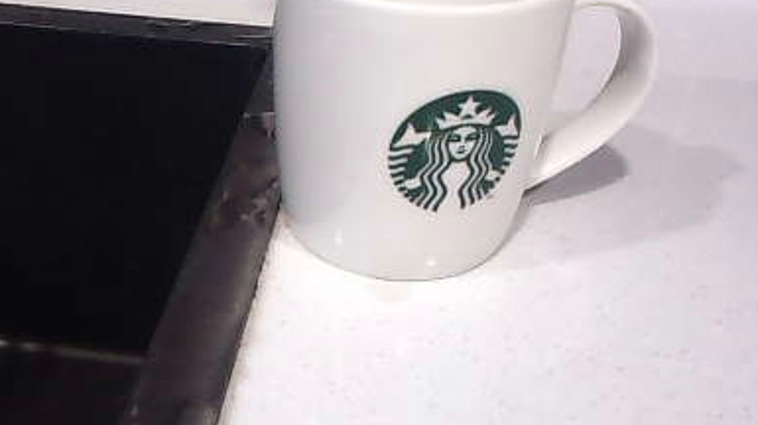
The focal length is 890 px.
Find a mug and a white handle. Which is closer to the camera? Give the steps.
Mug: at (422, 24), depth ~ 22.7 cm
White handle: at (619, 99), depth ~ 30.0 cm
Depths: 22.7 < 30.0
Answer: mug
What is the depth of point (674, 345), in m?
0.257
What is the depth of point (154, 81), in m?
0.427
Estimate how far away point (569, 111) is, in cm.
37.9
